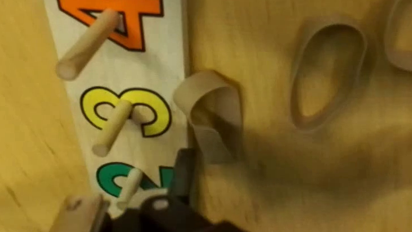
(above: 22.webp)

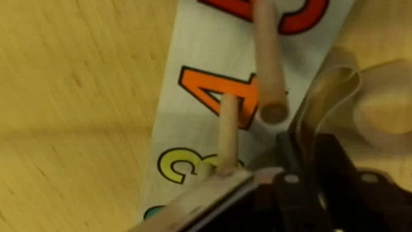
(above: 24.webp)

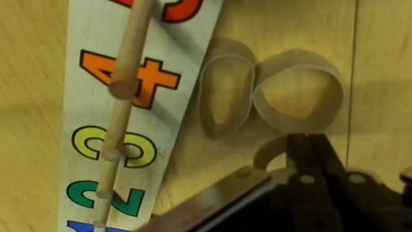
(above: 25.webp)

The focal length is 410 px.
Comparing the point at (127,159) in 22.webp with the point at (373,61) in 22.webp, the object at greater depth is the point at (127,159) in 22.webp.
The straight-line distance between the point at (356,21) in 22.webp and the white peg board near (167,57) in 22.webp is 7 cm.
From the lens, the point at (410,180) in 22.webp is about 19 cm away.
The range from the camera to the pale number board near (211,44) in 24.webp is 14 cm.
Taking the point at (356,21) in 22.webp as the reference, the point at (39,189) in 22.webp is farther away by 10 cm.
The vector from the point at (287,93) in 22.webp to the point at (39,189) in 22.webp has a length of 16 cm.
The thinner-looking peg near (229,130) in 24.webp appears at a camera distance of 15 cm.
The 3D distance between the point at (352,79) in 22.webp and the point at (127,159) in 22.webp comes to 11 cm.
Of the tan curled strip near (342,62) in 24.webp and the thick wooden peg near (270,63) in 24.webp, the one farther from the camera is the tan curled strip.
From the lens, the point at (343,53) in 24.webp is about 15 cm away.
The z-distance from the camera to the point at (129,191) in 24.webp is 22 cm.
